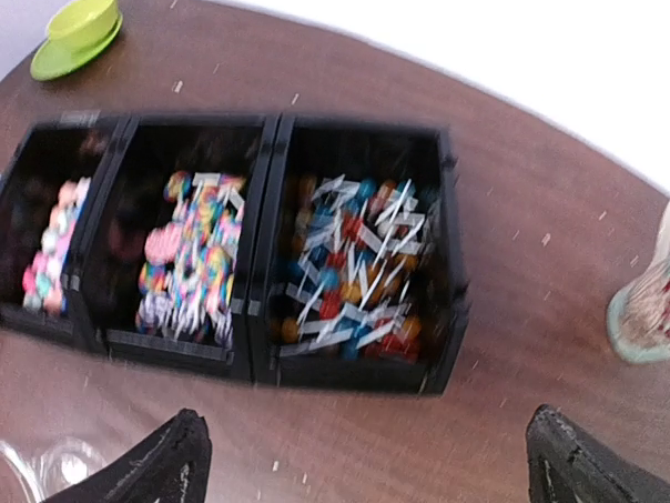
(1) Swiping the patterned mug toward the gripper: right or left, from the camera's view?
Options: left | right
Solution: left
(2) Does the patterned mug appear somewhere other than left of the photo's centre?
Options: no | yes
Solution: yes
